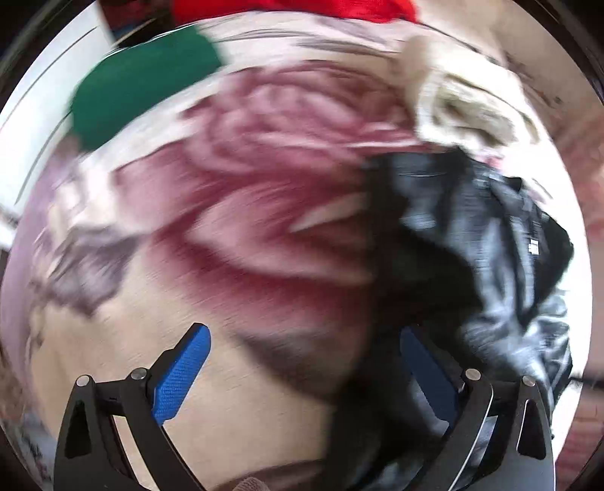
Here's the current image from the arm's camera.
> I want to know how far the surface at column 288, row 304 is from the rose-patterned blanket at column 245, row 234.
0.067 m or so.
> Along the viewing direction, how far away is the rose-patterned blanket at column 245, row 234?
Roughly 0.188 m from the viewpoint.
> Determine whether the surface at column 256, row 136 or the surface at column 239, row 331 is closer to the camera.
The surface at column 239, row 331, it seems.
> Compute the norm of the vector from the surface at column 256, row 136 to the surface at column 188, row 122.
The distance is about 0.096 m.
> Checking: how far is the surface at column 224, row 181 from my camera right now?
0.200 m or so.
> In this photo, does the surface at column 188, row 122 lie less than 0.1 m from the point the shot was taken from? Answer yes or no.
No.
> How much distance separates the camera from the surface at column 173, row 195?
0.193 m or so.
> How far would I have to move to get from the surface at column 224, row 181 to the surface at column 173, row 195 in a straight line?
roughly 0.052 m
